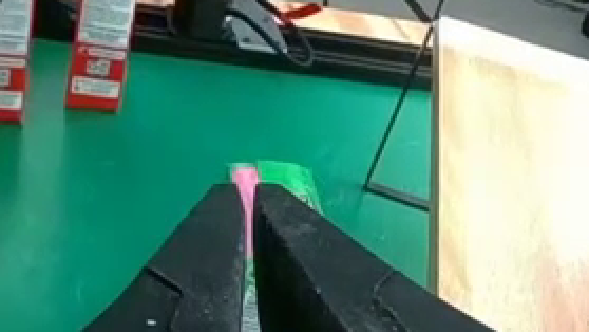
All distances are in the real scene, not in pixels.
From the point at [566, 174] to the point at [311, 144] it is 265 millimeters.
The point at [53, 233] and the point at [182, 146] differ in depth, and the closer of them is the point at [53, 233].
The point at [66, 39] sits 605 millimeters from the camera.
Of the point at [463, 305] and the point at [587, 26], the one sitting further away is the point at [587, 26].
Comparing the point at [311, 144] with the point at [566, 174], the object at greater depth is the point at [311, 144].
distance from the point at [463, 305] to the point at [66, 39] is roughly 477 millimeters
